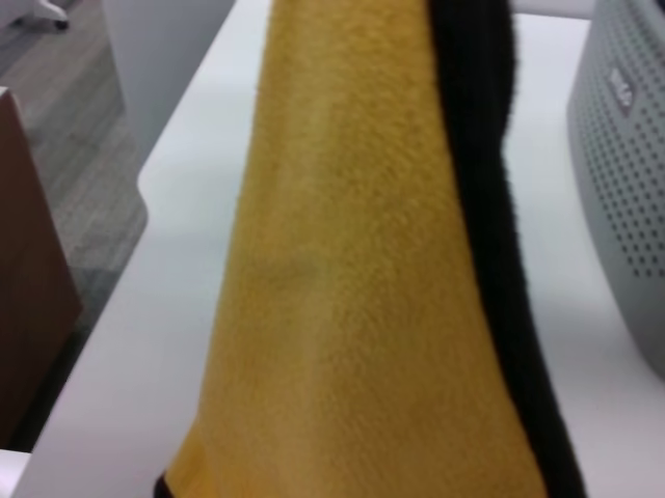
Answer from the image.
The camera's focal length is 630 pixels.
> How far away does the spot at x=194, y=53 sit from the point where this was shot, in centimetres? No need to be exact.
Approx. 82 cm
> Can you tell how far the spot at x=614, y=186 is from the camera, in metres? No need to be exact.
Approx. 0.41 m
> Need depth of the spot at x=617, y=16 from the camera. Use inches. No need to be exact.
Approx. 17 in
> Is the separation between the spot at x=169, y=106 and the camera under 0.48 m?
No
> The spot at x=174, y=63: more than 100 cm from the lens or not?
No
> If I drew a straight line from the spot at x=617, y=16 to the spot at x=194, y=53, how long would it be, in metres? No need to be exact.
Approx. 0.55 m
